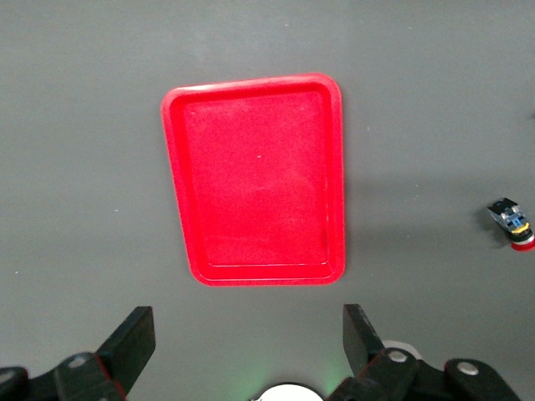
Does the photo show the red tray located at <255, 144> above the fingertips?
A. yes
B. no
A
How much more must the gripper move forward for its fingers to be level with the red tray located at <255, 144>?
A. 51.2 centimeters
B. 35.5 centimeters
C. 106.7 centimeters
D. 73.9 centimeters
B
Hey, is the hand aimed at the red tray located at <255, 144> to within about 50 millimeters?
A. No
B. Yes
A
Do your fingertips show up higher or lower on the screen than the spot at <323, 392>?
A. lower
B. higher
B
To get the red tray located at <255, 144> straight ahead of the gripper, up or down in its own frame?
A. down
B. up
B
